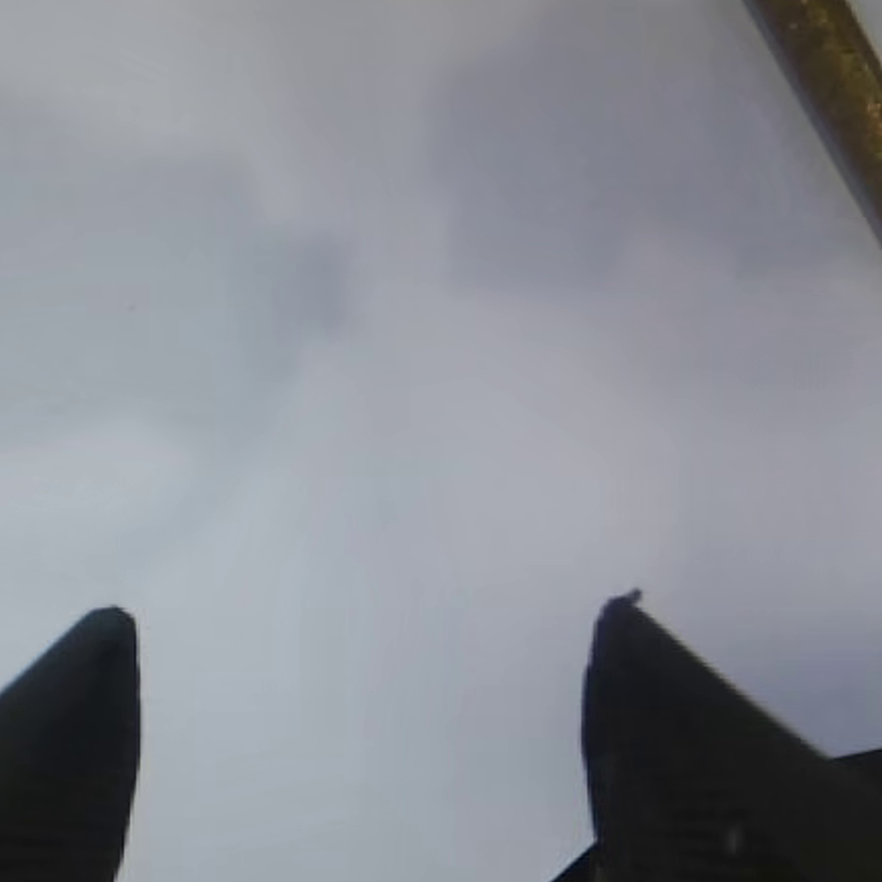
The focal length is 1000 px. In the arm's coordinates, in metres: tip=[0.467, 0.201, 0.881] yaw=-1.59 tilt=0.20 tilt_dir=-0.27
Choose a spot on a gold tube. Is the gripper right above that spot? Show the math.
Gold tube: at (803, 13)
Where the gripper would land: (333, 472)
Gap right in the image ≈ 0.095 m
Gap up in the image ≈ 0.098 m
Image right, in the arm's axes = (cos(yaw), sin(yaw)) = (cos(-1.59), sin(-1.59)) = (-0.019, -1.000)
Image up, in the arm's axes = (-sin(yaw), cos(yaw)) = (1.000, -0.019)
Move = gap right × image right + gap up × image up = 0.095 × (-0.019, -1.000) + 0.098 × (1.000, -0.019) = (0.096, -0.097) m
Target = tip + move = (0.467, 0.201) + (0.096, -0.097) = (0.563, 0.104) m
Distance to move = √(0.096² + (-0.097)²) = 0.136 m
Lined up (within 0.02 m)? 0.136 ≥ 0.02, so no
